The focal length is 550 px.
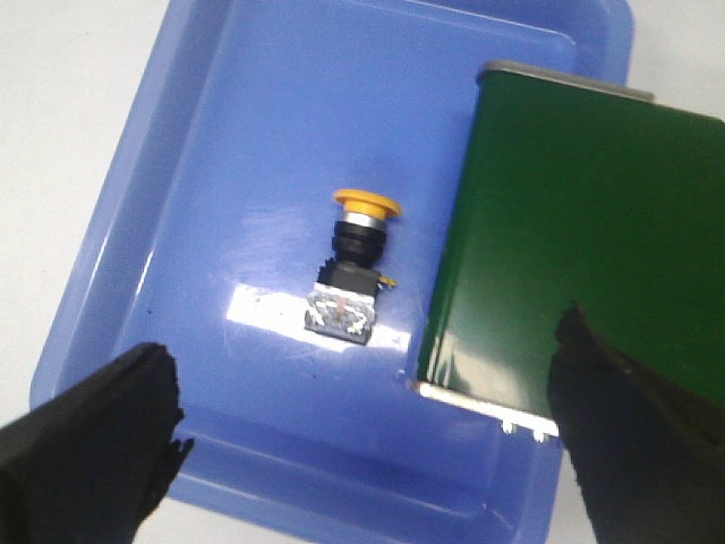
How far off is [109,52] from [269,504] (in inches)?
10.87

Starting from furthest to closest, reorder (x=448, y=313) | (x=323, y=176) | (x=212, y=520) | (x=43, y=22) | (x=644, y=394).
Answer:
1. (x=43, y=22)
2. (x=323, y=176)
3. (x=212, y=520)
4. (x=448, y=313)
5. (x=644, y=394)

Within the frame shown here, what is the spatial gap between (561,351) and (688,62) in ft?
1.024

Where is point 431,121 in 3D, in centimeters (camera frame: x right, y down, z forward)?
(4.0, -7.4, 32.9)

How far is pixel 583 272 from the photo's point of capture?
24.5 centimetres

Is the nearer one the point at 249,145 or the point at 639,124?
the point at 639,124

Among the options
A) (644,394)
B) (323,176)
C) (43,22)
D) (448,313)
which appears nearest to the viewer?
(644,394)

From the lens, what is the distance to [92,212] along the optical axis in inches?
12.66

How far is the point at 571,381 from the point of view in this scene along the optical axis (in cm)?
9.9

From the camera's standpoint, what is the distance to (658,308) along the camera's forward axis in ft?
0.789

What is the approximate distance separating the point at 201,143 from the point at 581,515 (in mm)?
291

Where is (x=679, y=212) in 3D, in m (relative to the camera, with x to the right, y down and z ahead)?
(0.140, -0.015, 0.249)

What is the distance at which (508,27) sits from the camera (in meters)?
0.342

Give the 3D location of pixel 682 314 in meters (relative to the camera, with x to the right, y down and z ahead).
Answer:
(0.136, 0.029, 0.239)

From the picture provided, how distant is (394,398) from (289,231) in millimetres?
109

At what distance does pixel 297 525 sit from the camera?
0.261m

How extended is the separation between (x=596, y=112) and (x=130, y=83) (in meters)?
0.263

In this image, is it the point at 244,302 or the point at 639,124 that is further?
the point at 244,302

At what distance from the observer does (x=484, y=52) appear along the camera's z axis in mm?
338

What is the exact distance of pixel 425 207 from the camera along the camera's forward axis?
12.50 inches

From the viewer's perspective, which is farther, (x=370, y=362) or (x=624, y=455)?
(x=370, y=362)

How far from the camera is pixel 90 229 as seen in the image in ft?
0.943

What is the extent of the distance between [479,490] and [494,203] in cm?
15.0
